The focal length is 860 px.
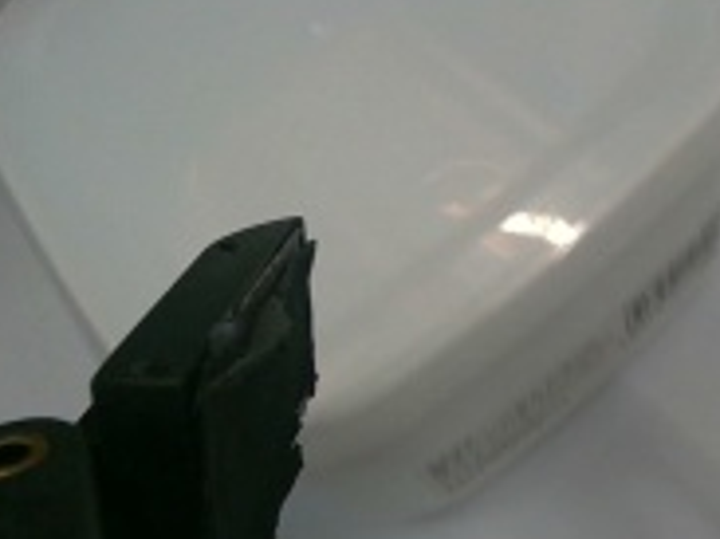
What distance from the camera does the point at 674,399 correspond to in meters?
0.16

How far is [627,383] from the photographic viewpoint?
0.16 meters

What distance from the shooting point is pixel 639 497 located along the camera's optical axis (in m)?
0.15

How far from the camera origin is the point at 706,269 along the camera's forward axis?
16.8 cm

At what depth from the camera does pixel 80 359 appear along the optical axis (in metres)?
0.21

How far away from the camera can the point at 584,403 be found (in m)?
0.17

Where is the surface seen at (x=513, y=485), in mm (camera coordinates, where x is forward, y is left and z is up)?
(163, -30, -41)

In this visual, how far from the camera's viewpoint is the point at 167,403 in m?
0.07

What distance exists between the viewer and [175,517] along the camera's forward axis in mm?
72

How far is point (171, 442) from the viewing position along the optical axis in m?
0.07

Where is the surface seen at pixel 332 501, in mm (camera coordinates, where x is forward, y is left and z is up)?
(174, 5, -46)

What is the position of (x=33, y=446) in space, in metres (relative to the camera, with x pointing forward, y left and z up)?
(0.071, 0.024, -0.013)
